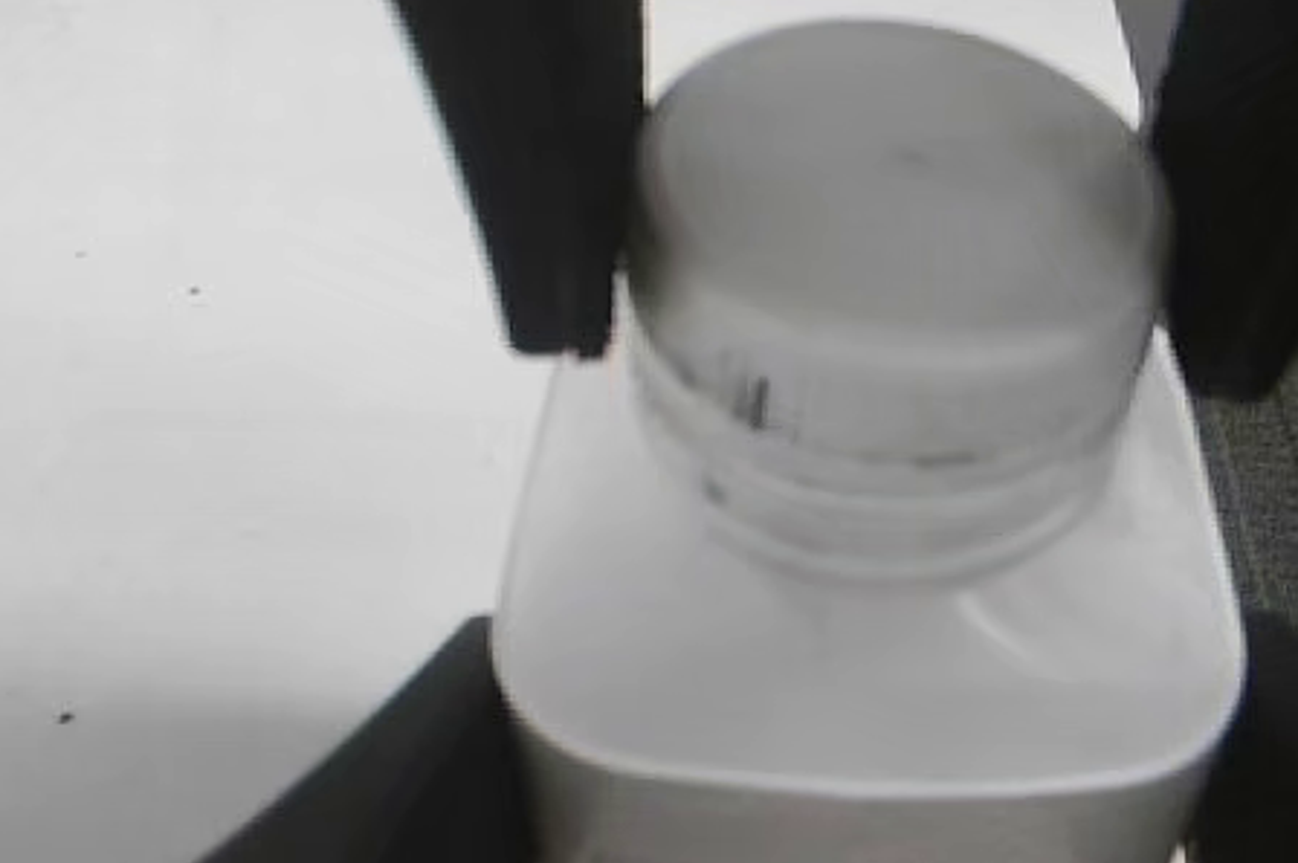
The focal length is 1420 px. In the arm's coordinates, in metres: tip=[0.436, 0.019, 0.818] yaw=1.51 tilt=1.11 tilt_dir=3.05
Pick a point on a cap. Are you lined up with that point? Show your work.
Cap: at (899, 224)
Spot straight below the gripper: (872, 727)
Offset right in the picture ≈ -0.003 m
Offset up in the picture ≈ 0.013 m
Picture right, in the arm's axes = (cos(yaw), sin(yaw)) = (cos(1.51), sin(1.51)) = (0.061, 0.998)
Picture up, in the arm's axes = (-sin(yaw), cos(yaw)) = (-0.998, 0.061)
Move = offset right × picture right + offset up × picture up = -0.003 × (0.061, 0.998) + 0.013 × (-0.998, 0.061) = (-0.013, -0.002) m
New position = tip + move = (0.436, 0.019) + (-0.013, -0.002) = (0.423, 0.017) m
Distance to move = √((-0.013)² + (-0.002)²) = 0.013 m
Lined up (within 0.02 m)? 0.013 < 0.02, so yes
